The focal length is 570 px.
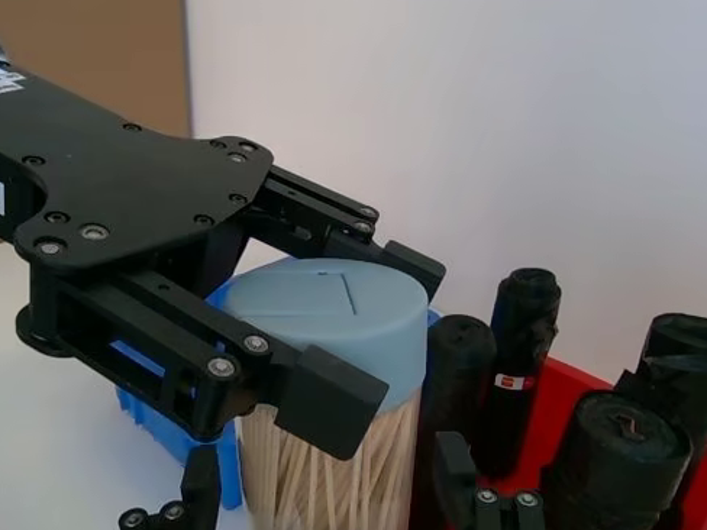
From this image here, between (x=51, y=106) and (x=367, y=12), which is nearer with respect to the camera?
(x=51, y=106)

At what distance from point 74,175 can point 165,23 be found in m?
0.75

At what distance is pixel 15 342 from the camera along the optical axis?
0.53 m

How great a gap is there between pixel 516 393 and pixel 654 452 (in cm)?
15.5

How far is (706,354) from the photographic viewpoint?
12.01 inches

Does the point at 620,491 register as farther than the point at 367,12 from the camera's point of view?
No

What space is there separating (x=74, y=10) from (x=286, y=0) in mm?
277

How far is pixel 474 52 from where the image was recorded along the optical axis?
527 millimetres

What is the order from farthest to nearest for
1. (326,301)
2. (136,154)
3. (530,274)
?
(530,274) → (136,154) → (326,301)

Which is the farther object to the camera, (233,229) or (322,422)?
(233,229)

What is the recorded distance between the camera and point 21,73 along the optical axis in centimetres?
16.3

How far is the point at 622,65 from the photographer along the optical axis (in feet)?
1.47

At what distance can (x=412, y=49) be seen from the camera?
0.57m

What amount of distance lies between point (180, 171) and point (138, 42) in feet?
2.37

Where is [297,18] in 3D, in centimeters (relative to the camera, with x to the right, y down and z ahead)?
(-6.5, -28.6, 66.3)

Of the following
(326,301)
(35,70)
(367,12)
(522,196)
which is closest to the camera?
(326,301)

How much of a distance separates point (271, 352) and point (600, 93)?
437 millimetres

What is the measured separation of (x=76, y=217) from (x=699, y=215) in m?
0.44

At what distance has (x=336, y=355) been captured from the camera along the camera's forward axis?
0.397 ft

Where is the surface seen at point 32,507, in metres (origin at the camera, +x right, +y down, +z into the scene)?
(-0.220, 0.167, 0.370)

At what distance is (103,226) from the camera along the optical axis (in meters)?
0.13

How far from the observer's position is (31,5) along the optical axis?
66.8 cm

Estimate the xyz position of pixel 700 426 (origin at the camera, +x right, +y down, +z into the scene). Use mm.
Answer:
(189, 89, 321)
